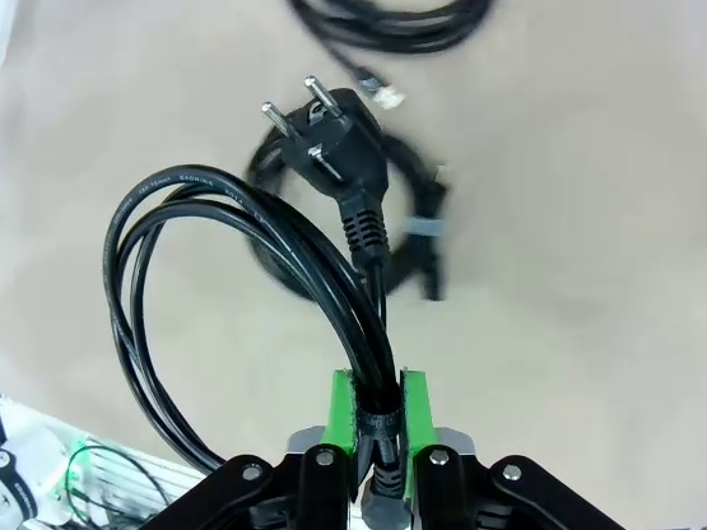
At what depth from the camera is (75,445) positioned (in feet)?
2.077

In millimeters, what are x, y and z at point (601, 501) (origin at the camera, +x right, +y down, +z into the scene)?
(235, 221, 348)

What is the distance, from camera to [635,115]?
271mm

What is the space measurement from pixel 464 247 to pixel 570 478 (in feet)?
0.770

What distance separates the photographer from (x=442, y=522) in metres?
0.080

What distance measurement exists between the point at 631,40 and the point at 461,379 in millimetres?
287

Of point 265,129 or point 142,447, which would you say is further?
point 142,447

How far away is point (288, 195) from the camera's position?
327 mm

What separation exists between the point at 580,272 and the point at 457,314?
0.096m

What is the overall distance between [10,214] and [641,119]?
1.861ft

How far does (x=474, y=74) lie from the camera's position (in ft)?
0.937

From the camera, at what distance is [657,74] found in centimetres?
25.9

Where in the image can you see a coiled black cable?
[184, 289]

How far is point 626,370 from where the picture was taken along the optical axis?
1.035 ft

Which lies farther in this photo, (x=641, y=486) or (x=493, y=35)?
(x=641, y=486)

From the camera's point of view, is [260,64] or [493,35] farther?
[260,64]

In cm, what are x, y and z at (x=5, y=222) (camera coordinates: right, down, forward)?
(-36.2, -4.9, 38.0)

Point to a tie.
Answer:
[427, 227]

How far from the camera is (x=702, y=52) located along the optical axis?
246mm
